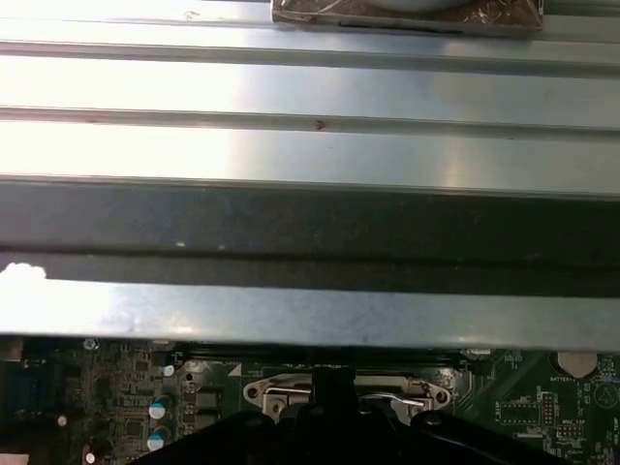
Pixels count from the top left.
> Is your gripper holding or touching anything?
The dark gripper reaches over the board near the metal socket, but I can't tell whether it is touching or holding anything.
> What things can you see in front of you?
Grooved metal bars, a circuit board, a metal socket, capacitors, a dark gripper
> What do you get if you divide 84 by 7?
Dividing 84 by 7 gives 12.
> quick q: the spot at x=399, y=397 under 42 centimeters from the cam? Return JSON.
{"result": true}
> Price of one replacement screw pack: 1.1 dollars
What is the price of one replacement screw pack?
1.1 dollars
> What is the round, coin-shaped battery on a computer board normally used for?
Keeping the clock and settings powered
